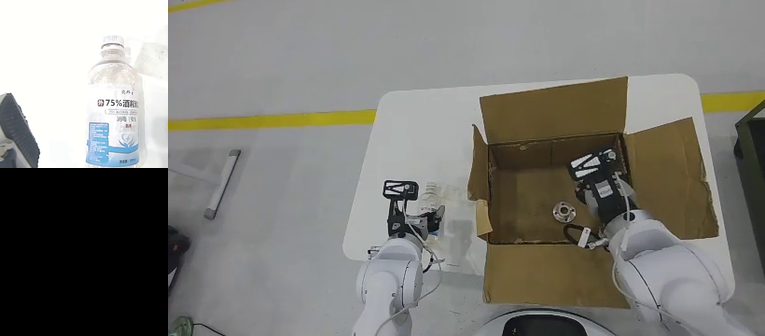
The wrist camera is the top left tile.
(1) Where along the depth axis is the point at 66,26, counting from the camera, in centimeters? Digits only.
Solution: 29.4
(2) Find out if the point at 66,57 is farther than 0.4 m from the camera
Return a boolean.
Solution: false
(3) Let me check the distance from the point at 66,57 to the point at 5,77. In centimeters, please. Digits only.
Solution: 11.8
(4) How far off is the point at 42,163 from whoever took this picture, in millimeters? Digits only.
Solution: 278
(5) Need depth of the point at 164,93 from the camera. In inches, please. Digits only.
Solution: 8.9
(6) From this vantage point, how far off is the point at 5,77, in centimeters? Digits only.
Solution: 32.4
